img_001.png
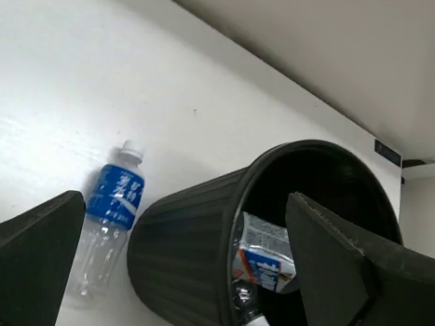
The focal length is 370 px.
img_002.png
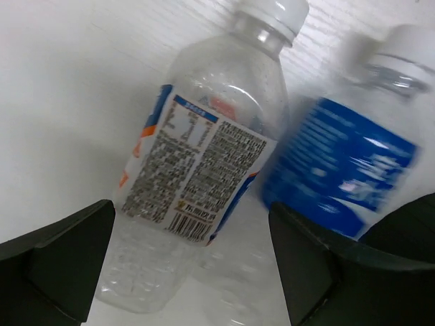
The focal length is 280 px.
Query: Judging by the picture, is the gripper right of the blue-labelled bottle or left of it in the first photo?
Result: right
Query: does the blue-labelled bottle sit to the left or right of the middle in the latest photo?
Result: right
